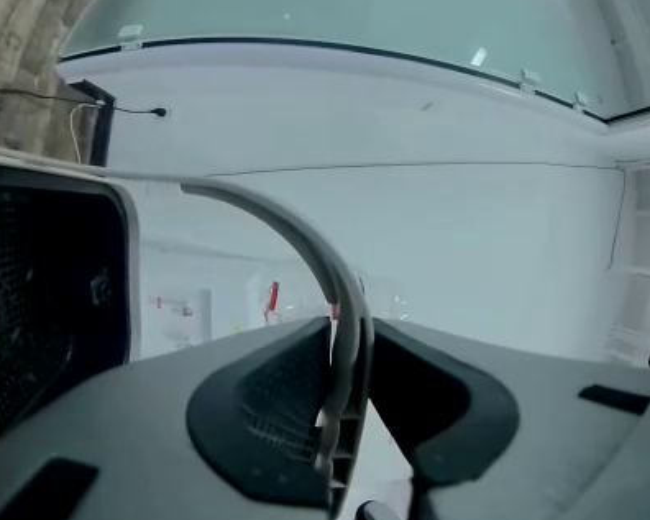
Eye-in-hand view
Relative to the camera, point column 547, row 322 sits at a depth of 42.2 inches.
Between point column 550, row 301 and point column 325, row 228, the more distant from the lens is point column 550, row 301.
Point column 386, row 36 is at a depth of 20.1 inches.
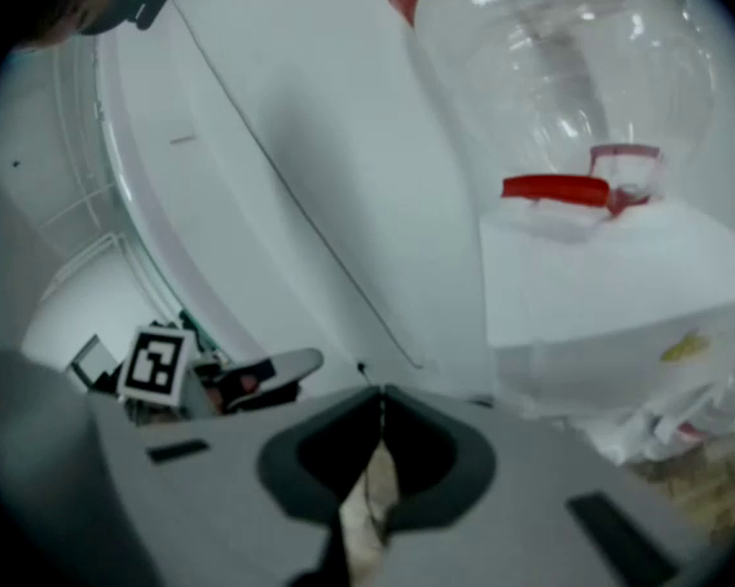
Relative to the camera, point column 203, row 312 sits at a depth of 18.5 inches.
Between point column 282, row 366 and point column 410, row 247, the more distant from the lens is point column 410, row 247.
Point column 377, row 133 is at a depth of 11.4 inches.
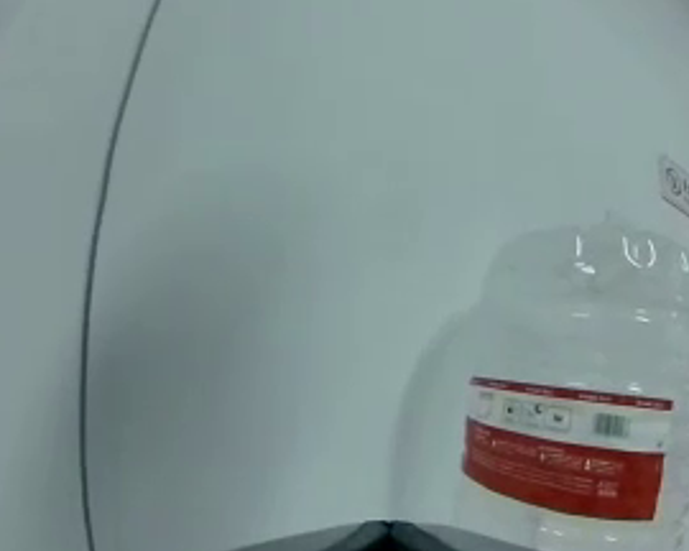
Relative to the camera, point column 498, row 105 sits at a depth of 22.7 inches.
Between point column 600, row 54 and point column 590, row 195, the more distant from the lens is point column 600, row 54.
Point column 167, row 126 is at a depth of 17.3 inches.
